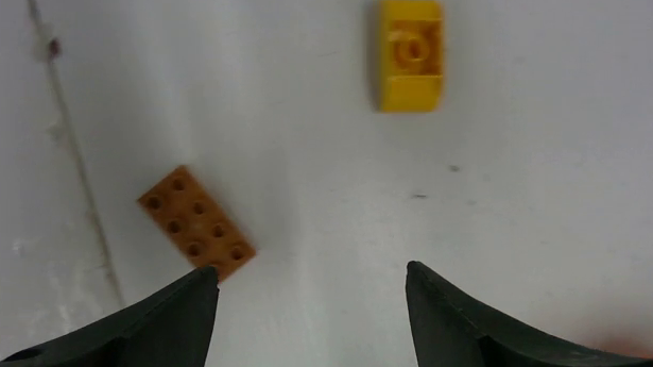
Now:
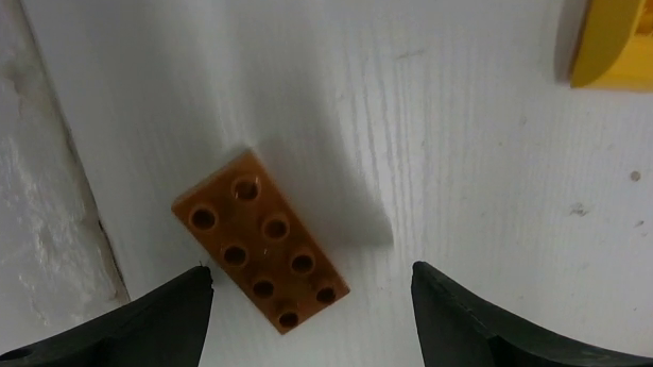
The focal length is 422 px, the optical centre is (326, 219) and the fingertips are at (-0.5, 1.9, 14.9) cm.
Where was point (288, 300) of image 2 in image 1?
[212, 259]
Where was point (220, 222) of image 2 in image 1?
[164, 206]
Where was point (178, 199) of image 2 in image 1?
[142, 194]
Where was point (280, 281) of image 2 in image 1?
[206, 245]
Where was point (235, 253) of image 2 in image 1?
[174, 226]
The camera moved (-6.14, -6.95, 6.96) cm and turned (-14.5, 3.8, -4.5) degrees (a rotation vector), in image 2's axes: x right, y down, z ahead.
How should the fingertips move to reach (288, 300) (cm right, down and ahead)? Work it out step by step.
Match in image 1: (212, 259)
Lens distortion: small
With the camera's turn undone = (212, 259) rotated by (14.5, -3.8, 4.5) degrees = (181, 141)
Disparity in y = 141 − 300 = -159 px
Pixels from centre = 141 − 219 = -78 px
Depth = (focal length × move down − pixels from centre × move ahead) ÷ disparity = (422 × (-6.95) − (-78) × 6.96) ÷ (-159) = (-2932.9 − (-542.88)) ÷ (-159) = -2390.02 ÷ (-159) = 15.0 cm
Right of the camera = (x − centre x) × depth ÷ focal length = (288 − 326) × 15.0 ÷ 422 = -1.4 cm
Down from the camera = (y − centre y) × depth ÷ focal length = (300 − 219) × 15.0 ÷ 422 = 2.9 cm
Offset = (right, down, depth) − fingertips = (-1.4, 2.9, 15.0) − (-0.5, 1.9, 14.9) = (-0.9, 1.0, 0.1) cm
Would the fingertips close on that exact spot? yes
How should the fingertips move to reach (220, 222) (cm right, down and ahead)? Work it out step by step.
Match in image 1: (164, 206)
Lens distortion: small
With the camera's turn undone = (164, 206) rotated by (14.5, -3.8, 4.5) degrees = (129, 79)
Disparity in y = 79 − 222 = -143 px
Pixels from centre = 79 − 219 = -140 px
Depth = (focal length × move down − pixels from centre × move ahead) ÷ disparity = (422 × (-6.95) − (-140) × 6.96) ÷ (-143) = (-2932.9 − (-974.4)) ÷ (-143) = -1958.5 ÷ (-143) = 13.7 cm
Right of the camera = (x − centre x) × depth ÷ focal length = (220 − 326) × 13.7 ÷ 422 = -3.4 cm
Down from the camera = (y − centre y) × depth ÷ focal length = (222 − 219) × 13.7 ÷ 422 = 0.1 cm
Offset = (right, down, depth) − fingertips = (-3.4, 0.1, 13.7) − (-0.5, 1.9, 14.9) = (-2.9, -1.8, -1.2) cm
Would the fingertips close on that exact spot? no
